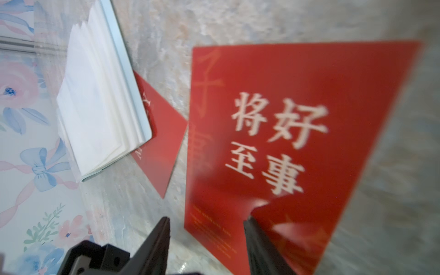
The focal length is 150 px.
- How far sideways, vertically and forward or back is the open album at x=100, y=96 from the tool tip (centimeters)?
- 13.9 cm left, 4.5 cm up and 13.0 cm forward.
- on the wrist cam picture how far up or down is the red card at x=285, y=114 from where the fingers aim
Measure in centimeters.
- 6.4 cm up.
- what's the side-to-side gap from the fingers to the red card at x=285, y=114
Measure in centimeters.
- 3.6 cm right.
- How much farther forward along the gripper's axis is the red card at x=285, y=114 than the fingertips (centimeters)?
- Roughly 0.9 cm.
